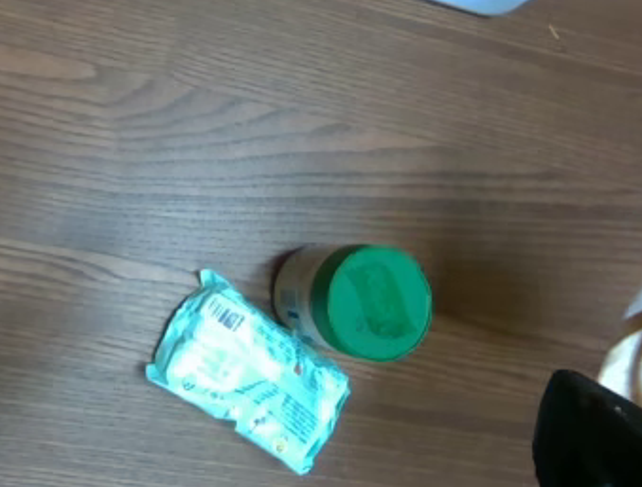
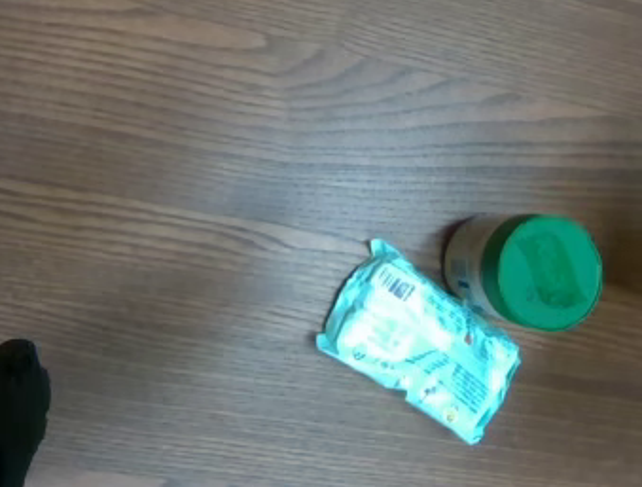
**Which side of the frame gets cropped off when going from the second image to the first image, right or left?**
Left

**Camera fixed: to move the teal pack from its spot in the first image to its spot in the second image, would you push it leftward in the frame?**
No

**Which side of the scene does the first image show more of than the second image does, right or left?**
Right

